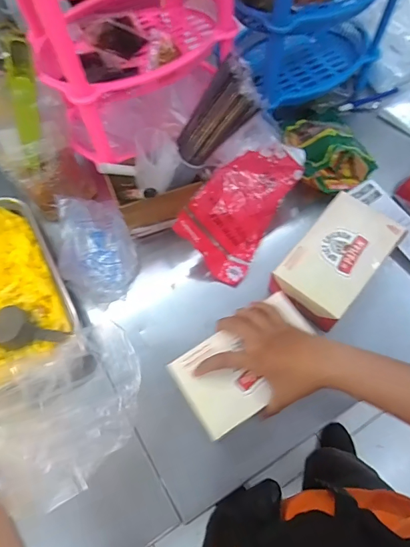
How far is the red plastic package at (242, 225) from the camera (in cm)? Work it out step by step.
Endpoints: (285, 151), (213, 279)
True span ~ 21.9 cm
Span in pixels = sqrt((285 - 213)**2 + (279 - 151)**2) = 147 px
Focal length ~ 400 px
Distance from the camera = focal length * true span / span in pixels = 400 * 21.9 / 147 = 59.6 cm
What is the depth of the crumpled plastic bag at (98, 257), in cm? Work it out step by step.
Endpoints: (97, 201), (97, 304)
True span ~ 16.0 cm
Span in pixels = 304 - 201 = 103 px
Distance from the camera = focal length * true span / span in pixels = 400 * 16.0 / 103 = 62.1 cm
